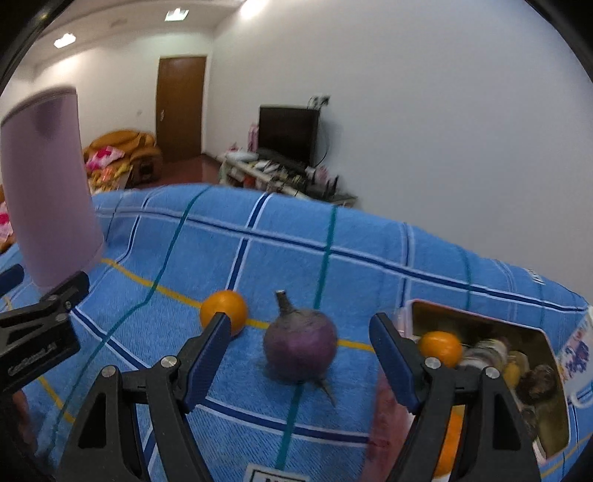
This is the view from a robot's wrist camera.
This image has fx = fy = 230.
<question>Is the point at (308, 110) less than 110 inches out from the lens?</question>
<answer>yes</answer>
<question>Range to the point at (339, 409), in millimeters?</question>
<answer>129 millimeters</answer>
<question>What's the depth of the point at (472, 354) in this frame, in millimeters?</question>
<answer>127 millimeters</answer>
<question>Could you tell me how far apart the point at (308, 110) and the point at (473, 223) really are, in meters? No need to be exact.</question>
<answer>1.26 meters</answer>
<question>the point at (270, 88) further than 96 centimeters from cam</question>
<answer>yes</answer>
